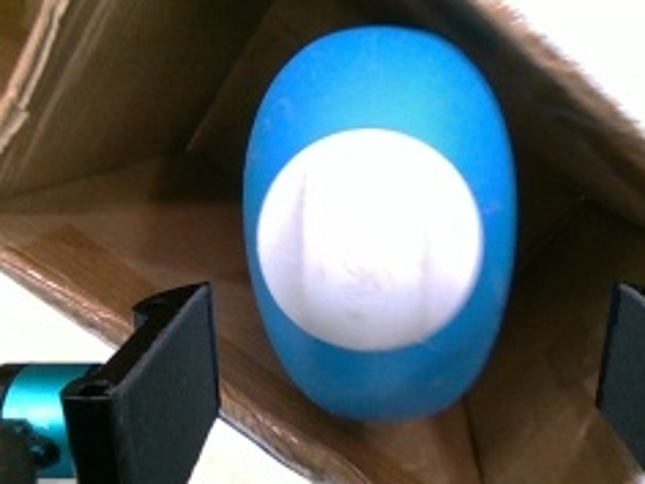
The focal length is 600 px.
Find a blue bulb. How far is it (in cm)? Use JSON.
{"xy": [381, 168], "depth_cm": 8.2}
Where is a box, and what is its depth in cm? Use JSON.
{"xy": [45, 102], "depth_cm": 11.8}
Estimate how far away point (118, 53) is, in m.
0.138
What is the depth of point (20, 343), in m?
0.328
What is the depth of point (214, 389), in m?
0.101
